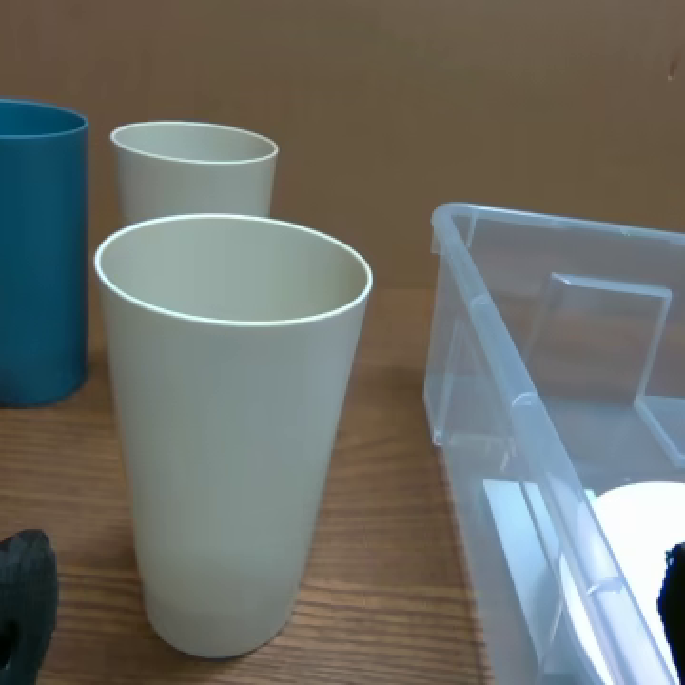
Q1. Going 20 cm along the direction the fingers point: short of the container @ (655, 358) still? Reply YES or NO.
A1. YES

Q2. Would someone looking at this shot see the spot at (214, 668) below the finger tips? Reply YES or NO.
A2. YES

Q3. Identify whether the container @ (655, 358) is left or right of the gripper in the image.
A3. right

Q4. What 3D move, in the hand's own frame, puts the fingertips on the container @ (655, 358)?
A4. right: 22.2 cm, then down: 14.4 cm, then forward: 34.7 cm

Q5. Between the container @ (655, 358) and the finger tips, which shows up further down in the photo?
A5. the finger tips

